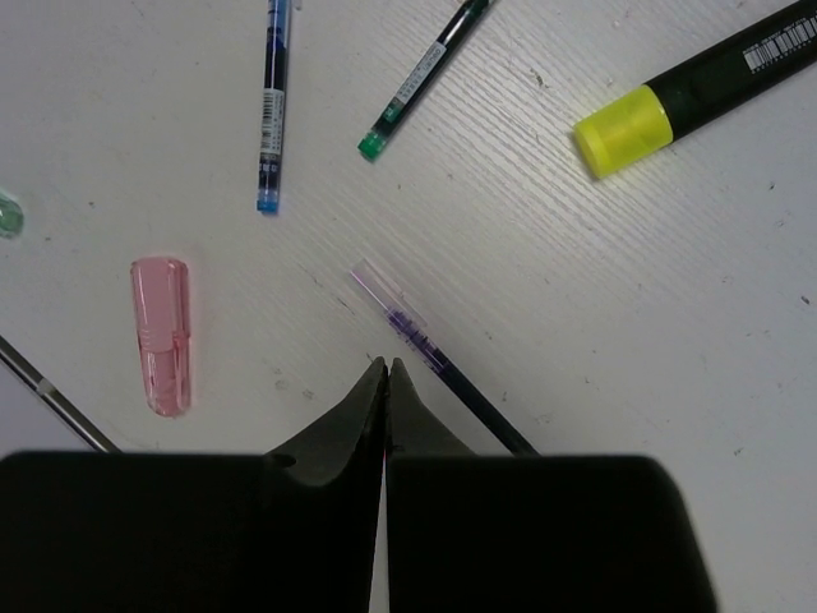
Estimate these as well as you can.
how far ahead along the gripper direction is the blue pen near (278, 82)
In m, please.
0.153 meters.
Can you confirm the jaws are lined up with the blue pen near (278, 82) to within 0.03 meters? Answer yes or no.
No.
